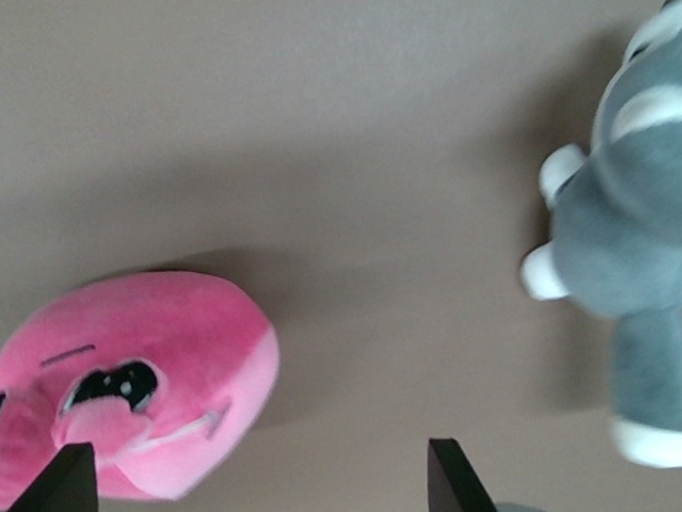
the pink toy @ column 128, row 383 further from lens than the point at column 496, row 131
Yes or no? No
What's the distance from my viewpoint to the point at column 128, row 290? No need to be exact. 35 centimetres
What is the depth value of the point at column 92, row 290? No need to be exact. 36 centimetres
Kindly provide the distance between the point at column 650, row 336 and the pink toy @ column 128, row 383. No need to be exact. 31 centimetres
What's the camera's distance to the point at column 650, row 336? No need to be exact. 36 centimetres
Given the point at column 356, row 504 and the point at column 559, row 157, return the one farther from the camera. The point at column 356, row 504
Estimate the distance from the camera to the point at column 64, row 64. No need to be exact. 38 centimetres
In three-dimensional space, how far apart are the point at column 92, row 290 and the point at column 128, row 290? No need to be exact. 4 centimetres
